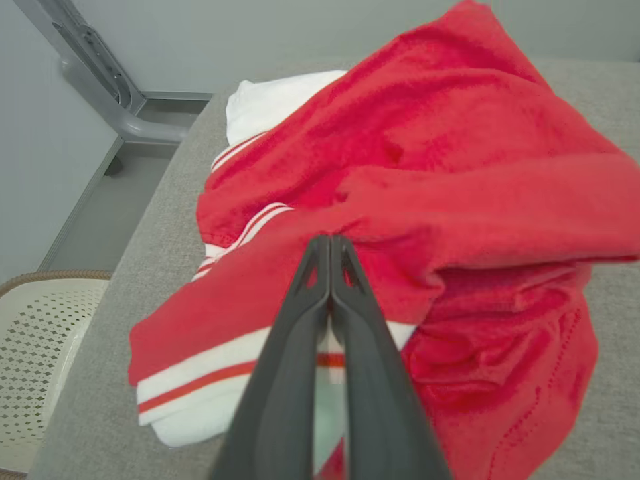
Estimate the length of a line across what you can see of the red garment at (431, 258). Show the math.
Actual size ≈ 19.7 cm
Opposite edges: (217, 168), (591, 326)
Apparent size = √((591 − 217)² + (326 − 168)²) = 406 px
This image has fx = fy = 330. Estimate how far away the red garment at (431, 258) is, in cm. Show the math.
Distance from the camera = focal length × actual size ÷ apparent size = 330 × 19.7 ÷ 406 = 16.0 cm
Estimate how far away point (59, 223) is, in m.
0.568
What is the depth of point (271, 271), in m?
0.127
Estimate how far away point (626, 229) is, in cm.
9.9
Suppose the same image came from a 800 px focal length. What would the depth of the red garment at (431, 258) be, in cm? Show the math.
Distance from the camera = focal length × actual size ÷ apparent size = 800 × 19.7 ÷ 406 = 38.8 cm
